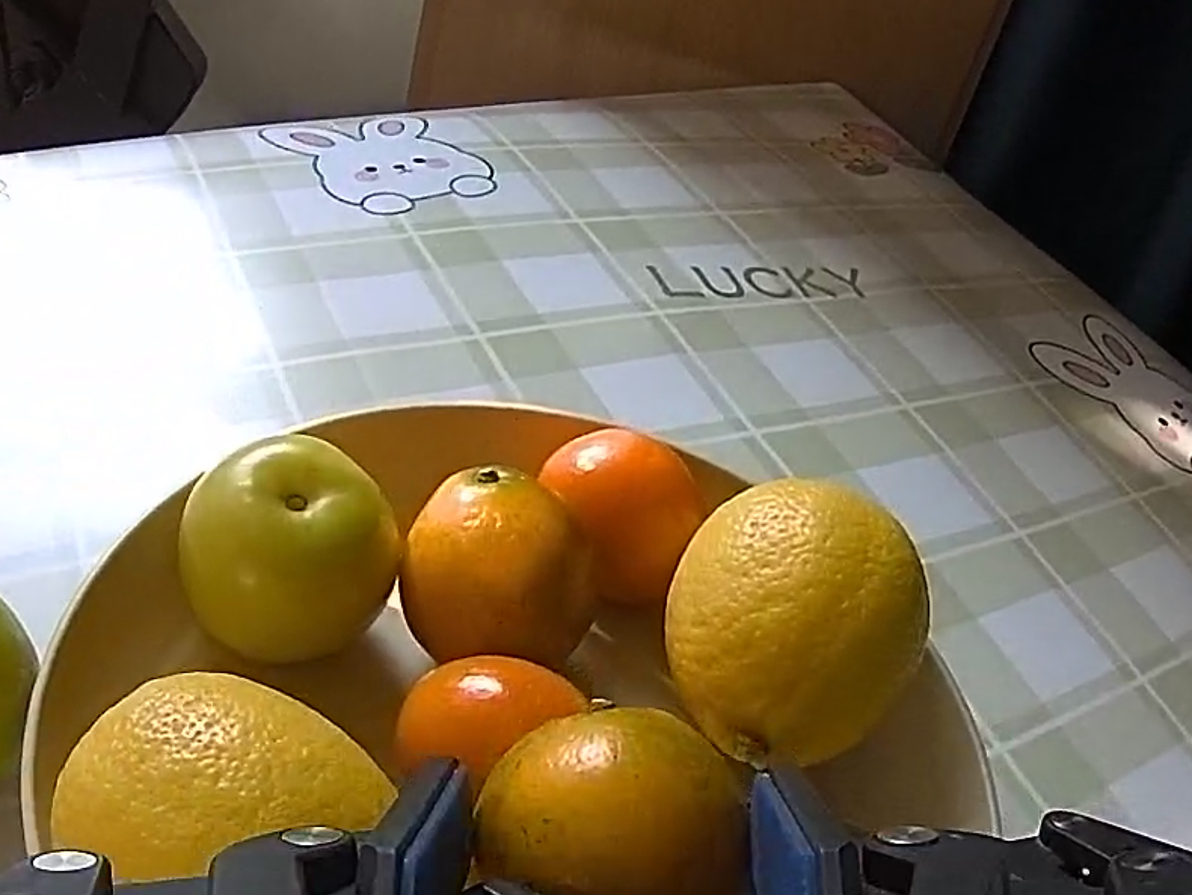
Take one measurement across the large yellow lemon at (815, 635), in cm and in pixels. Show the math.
Physical size ≈ 5.3 cm
Endpoints: (684, 548), (901, 693)
Size in pixels = √((901 - 684)² + (693 - 548)²) = 261 px
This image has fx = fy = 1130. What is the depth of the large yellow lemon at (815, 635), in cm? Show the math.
Distance from the camera = focal length × physical size / size in pixels = 1130 × 5.3 / 261 = 22.9 cm
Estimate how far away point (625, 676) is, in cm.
25.3
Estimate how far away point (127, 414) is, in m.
0.28
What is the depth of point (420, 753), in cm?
20.0
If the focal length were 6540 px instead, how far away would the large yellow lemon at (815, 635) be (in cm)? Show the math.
Distance from the camera = focal length × physical size / size in pixels = 6540 × 5.3 / 261 = 132.8 cm
